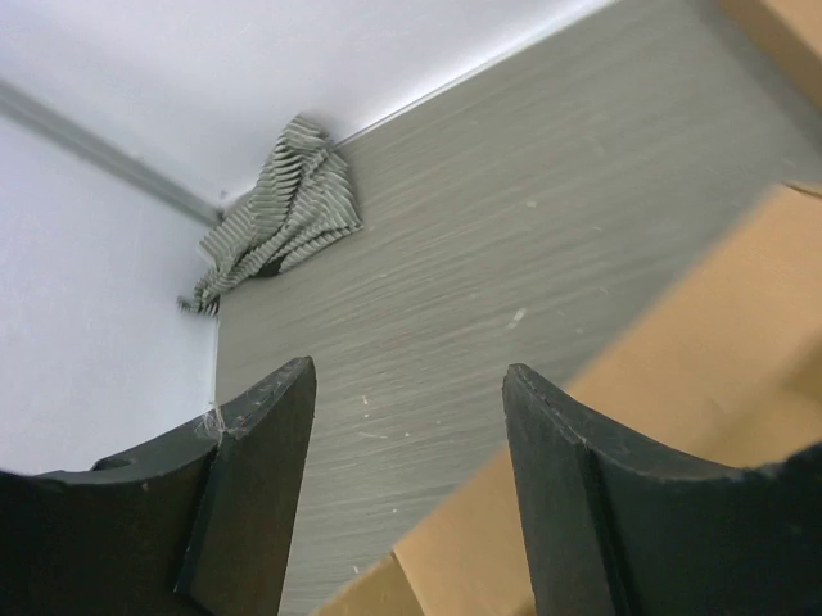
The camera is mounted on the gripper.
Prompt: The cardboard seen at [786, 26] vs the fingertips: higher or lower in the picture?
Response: Higher

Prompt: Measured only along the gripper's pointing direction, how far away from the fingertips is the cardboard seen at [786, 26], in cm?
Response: 33.6

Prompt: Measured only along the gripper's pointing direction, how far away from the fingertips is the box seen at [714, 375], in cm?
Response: 4.7

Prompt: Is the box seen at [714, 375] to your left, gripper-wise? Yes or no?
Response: No

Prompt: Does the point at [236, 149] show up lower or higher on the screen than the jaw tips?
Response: Higher

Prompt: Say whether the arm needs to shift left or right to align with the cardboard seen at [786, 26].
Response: right

